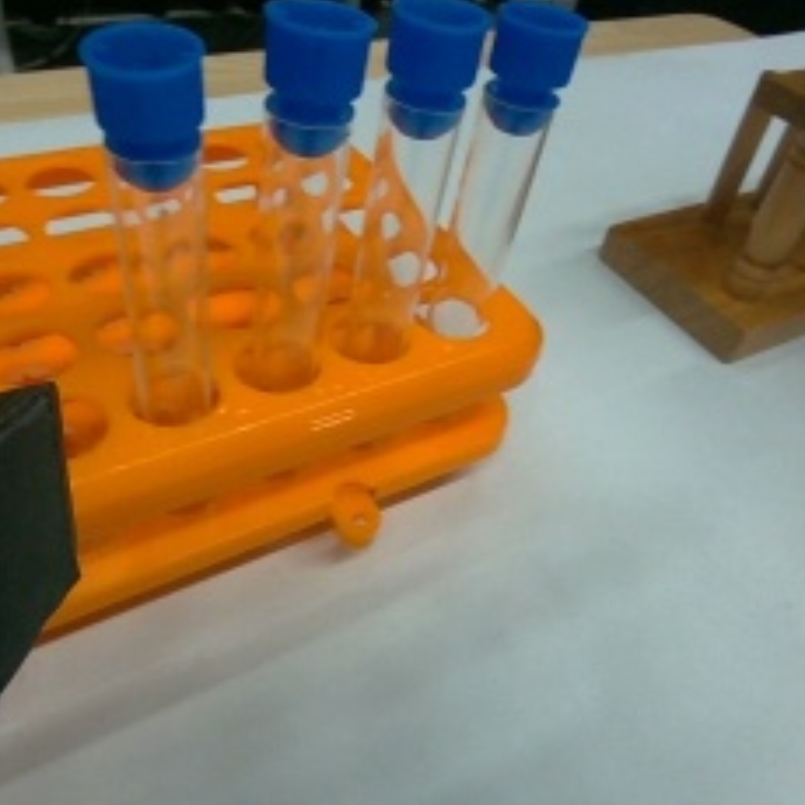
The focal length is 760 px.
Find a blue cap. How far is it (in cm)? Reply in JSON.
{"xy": [141, 57], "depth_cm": 10.7}
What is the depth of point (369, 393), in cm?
16.0
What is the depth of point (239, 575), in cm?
17.9
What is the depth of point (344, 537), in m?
0.174
